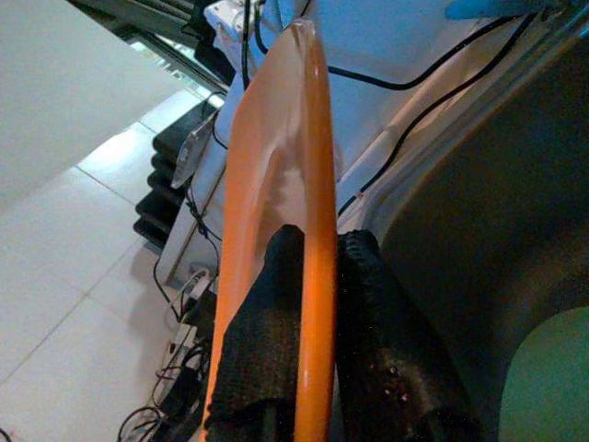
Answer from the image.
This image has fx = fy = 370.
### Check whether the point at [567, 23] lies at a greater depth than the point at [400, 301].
Yes

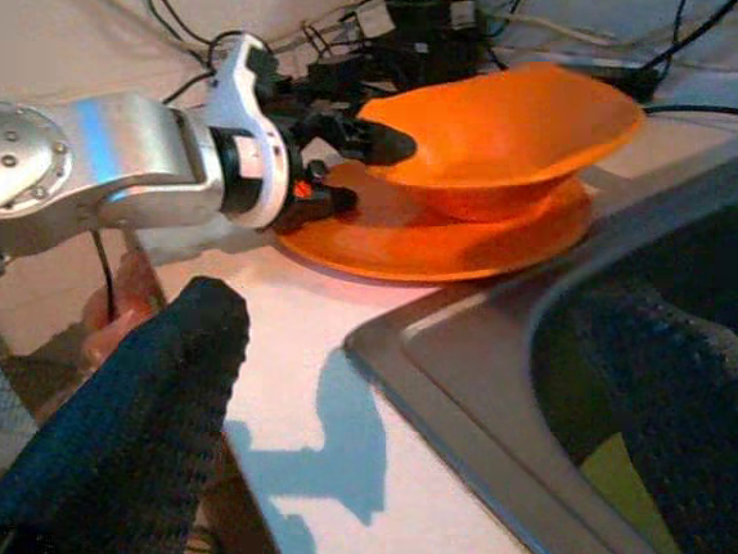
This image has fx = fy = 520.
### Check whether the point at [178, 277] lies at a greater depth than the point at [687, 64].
No

